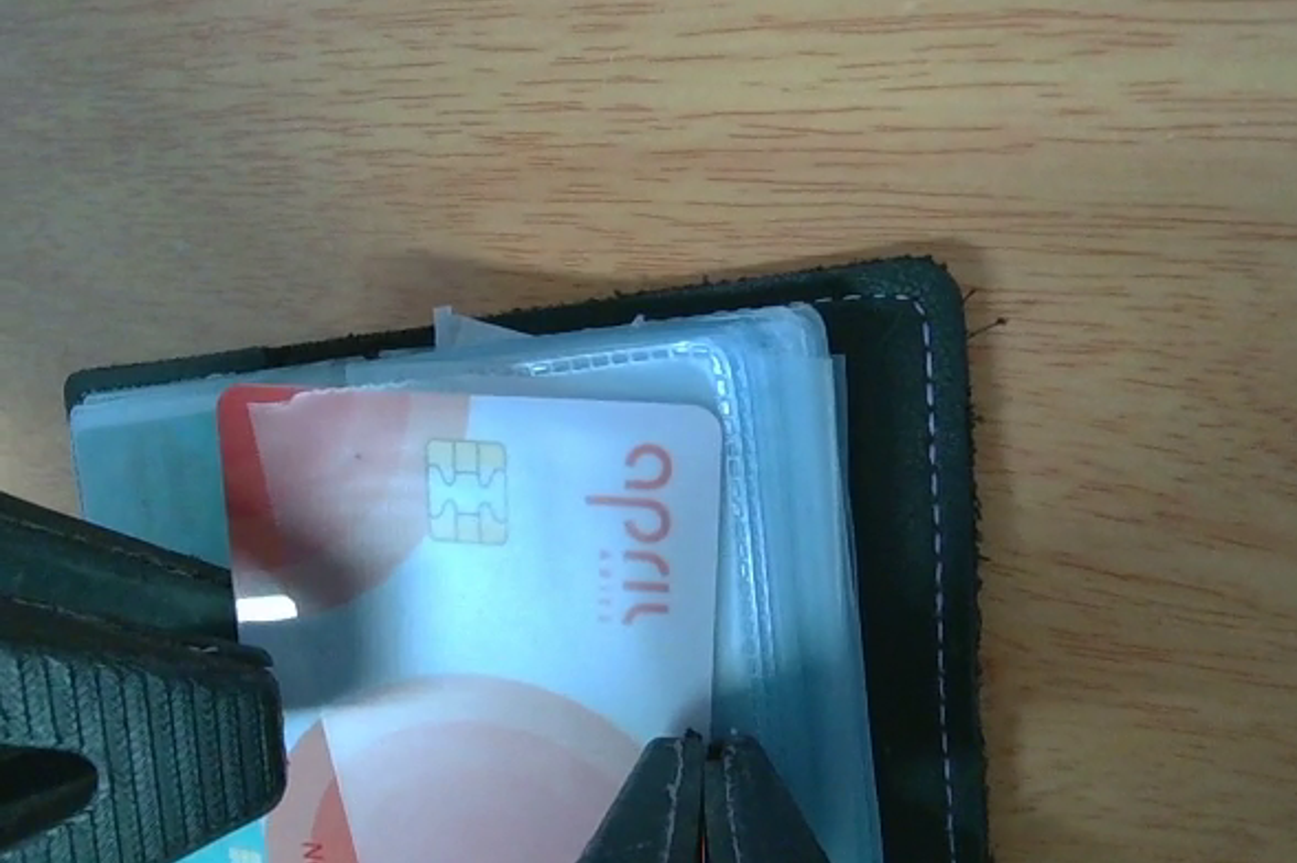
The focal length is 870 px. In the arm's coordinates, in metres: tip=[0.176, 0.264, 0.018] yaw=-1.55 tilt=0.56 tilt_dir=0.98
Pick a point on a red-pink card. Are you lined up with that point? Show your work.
Red-pink card: at (485, 617)
Spot straight below the gripper: (744, 746)
Gap right in the picture ≈ -0.022 m
Gap up in the picture ≈ 0.018 m
Picture right, in the arm's axes = (cos(yaw), sin(yaw)) = (cos(-1.55), sin(-1.55)) = (0.021, -1.000)
Picture up, in the arm's axes = (-sin(yaw), cos(yaw)) = (1.000, 0.021)
Move = gap right * picture right + gap up * picture up = -0.022 * (0.021, -1.000) + 0.018 * (1.000, 0.021) = (0.018, 0.022) m
Goal = tip + move = (0.176, 0.264) + (0.018, 0.022) = (0.194, 0.286) m
Distance to move = sqrt(0.018^2 + 0.022^2) = 0.028 m
Lined up (within 0.02 m)? 0.028 >= 0.02, so no
